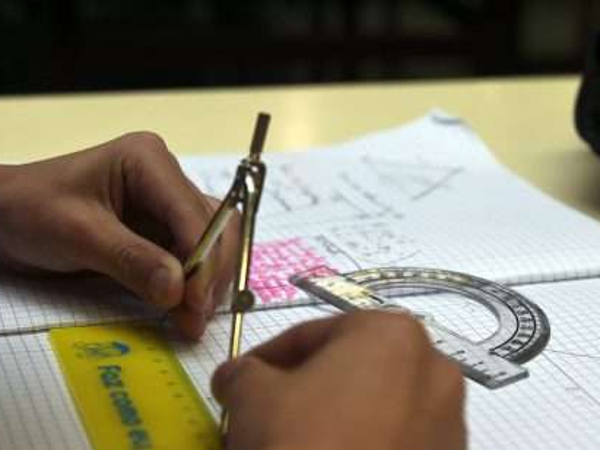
A straight line from the yellow plastic ruler at (142, 422) to the drawing compass at (219, 221) would be 3.7 in long.
From one end to the other, the drawing compass at (219, 221) is roughly 4.6 in.
The yellow plastic ruler appears at a camera distance of 25.1 in.
In camera coordinates, the drawing compass at (219, 221) has a depth of 27.2 in.
